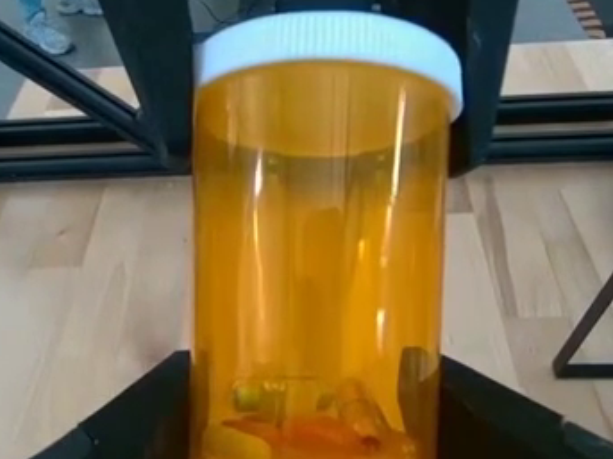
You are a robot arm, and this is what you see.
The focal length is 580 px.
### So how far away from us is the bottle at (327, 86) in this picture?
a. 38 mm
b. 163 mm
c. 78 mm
c

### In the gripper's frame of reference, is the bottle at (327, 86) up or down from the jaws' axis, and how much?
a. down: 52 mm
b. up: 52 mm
b

